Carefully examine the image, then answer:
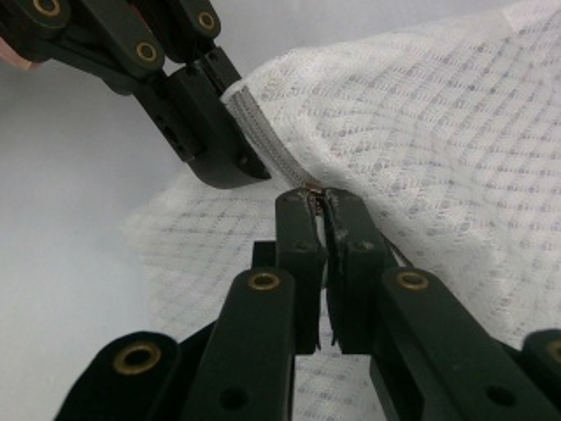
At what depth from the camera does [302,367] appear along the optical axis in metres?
0.125

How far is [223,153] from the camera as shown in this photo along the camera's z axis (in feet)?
0.347

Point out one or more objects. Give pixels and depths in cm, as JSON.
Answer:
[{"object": "grey zipper strip", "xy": [262, 132], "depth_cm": 9.7}]

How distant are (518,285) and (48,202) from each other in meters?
0.194

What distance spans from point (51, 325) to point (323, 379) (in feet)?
0.370

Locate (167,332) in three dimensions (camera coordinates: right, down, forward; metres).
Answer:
(-0.042, 0.045, 0.142)

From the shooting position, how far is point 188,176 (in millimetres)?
158

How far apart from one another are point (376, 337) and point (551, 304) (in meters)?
0.070

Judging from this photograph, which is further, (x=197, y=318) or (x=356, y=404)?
(x=197, y=318)

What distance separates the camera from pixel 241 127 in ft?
0.330

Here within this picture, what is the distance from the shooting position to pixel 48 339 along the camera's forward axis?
0.156 metres

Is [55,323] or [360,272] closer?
[360,272]

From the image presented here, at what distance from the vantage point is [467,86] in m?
0.139

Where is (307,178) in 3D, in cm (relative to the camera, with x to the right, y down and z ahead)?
(0.7, -0.8, 9.7)

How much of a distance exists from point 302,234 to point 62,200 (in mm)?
147

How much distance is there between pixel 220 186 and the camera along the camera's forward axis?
0.124 m

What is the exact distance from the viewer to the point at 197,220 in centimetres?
15.1
